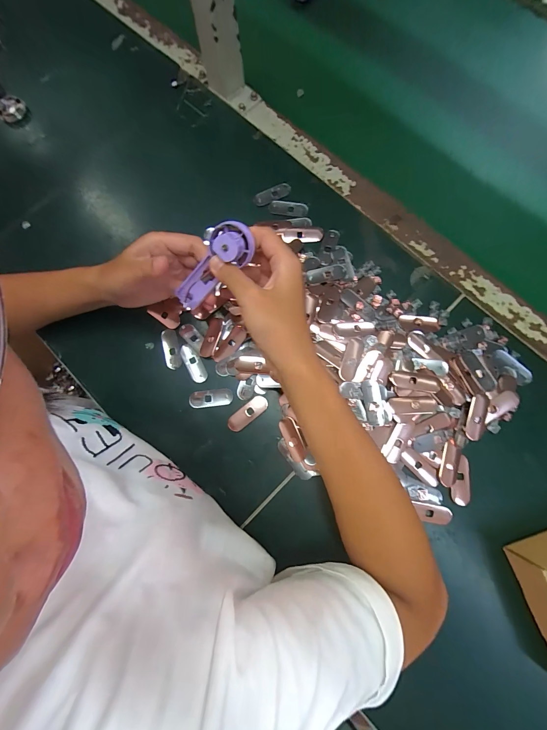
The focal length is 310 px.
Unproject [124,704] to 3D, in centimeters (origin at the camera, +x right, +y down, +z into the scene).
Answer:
(-6.2, 14.1, 12.8)

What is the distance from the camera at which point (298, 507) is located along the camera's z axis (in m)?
0.326

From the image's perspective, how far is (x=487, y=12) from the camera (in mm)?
516

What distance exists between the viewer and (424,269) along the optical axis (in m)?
0.375

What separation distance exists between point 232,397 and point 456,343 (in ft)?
0.862

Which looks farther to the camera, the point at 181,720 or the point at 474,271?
the point at 474,271

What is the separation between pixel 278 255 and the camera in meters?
0.258

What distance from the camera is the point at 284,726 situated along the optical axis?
0.151 metres

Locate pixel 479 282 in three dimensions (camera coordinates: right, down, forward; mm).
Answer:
(249, -100, 370)

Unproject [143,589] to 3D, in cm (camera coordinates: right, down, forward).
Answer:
(-7.6, 13.1, 17.9)

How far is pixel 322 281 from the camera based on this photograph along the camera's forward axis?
1.191 feet

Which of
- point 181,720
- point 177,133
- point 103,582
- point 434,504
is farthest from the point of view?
point 177,133

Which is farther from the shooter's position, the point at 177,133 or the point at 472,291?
the point at 177,133

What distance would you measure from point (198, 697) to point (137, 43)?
72.6 centimetres

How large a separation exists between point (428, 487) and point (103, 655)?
0.304 metres

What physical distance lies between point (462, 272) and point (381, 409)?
20.2 cm

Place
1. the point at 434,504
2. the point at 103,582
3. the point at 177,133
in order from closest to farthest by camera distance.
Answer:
the point at 103,582 < the point at 434,504 < the point at 177,133

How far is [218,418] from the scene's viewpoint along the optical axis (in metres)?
0.349

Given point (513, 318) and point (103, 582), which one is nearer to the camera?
point (103, 582)

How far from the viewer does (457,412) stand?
13.00 inches

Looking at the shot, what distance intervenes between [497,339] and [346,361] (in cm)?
17.6

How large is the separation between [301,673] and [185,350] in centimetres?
29.6

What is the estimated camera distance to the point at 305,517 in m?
0.322
